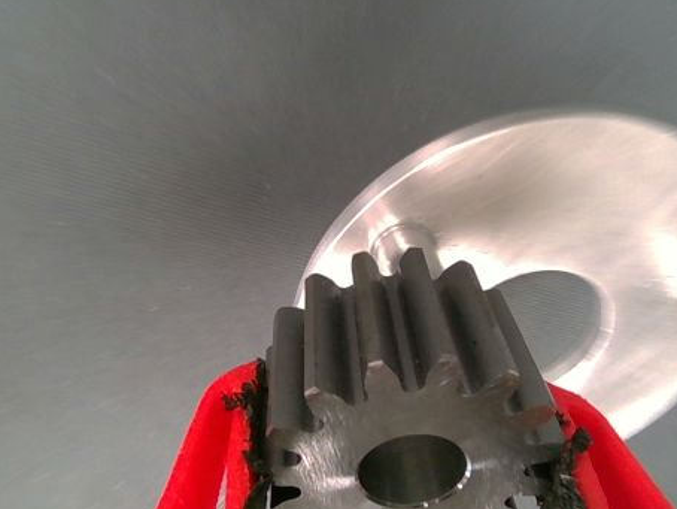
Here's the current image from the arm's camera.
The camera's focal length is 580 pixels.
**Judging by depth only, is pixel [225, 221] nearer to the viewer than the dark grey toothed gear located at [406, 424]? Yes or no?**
No.

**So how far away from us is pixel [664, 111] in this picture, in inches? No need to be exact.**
Its depth is about 6 inches.

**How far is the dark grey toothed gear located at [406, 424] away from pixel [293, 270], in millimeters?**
81 millimeters or so.

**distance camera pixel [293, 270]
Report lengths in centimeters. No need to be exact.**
Around 15 centimeters.

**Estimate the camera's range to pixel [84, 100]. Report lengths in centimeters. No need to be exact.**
12 centimeters.

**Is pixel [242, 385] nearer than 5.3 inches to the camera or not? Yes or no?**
Yes.

